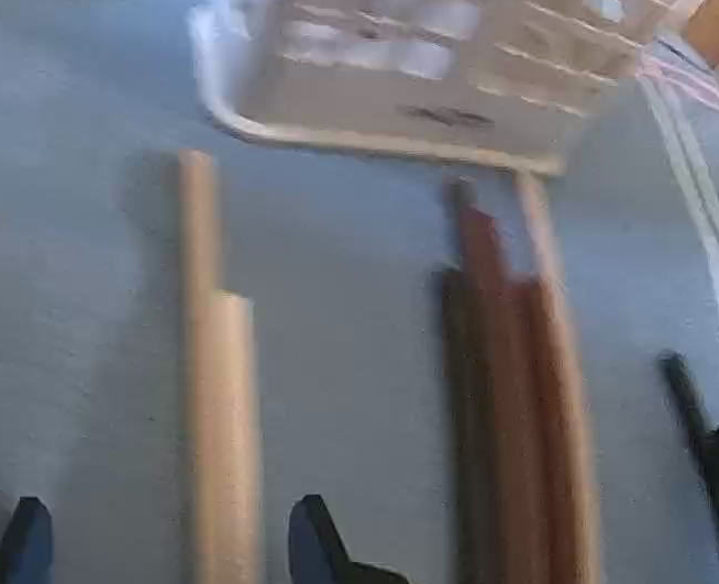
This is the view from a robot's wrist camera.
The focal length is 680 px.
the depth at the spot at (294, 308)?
From the lens, the spot at (294, 308) is about 0.17 meters away.
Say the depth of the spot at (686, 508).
The spot at (686, 508) appears at a camera distance of 0.19 meters.
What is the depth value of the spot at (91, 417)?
In camera coordinates, the spot at (91, 417) has a depth of 0.13 meters.
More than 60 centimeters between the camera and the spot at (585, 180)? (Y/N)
N
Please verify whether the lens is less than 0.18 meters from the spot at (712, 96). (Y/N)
N
